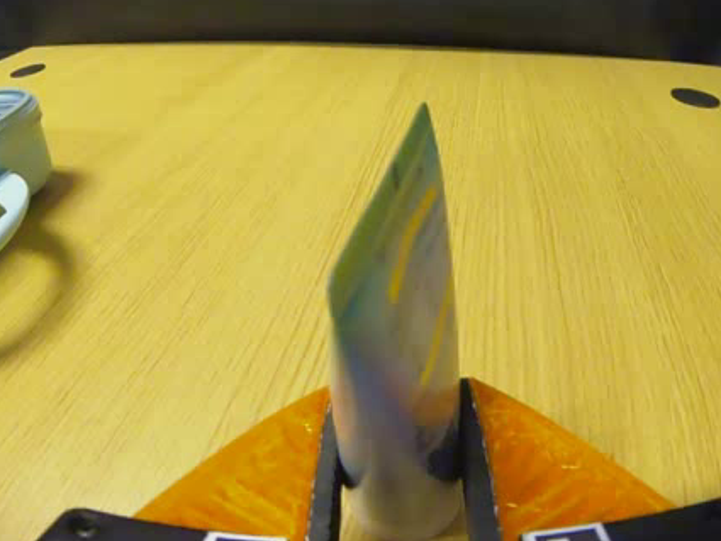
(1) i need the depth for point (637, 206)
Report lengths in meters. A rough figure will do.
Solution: Around 0.33 m.
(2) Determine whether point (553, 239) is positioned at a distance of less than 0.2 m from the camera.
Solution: No.
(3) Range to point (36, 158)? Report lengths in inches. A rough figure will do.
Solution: Around 14 in.
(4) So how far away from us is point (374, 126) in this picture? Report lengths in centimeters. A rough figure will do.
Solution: Around 44 cm.
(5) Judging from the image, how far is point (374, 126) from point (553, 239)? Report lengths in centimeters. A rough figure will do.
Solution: Around 20 cm.
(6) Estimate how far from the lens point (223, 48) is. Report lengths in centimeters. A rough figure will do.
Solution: Around 64 cm.
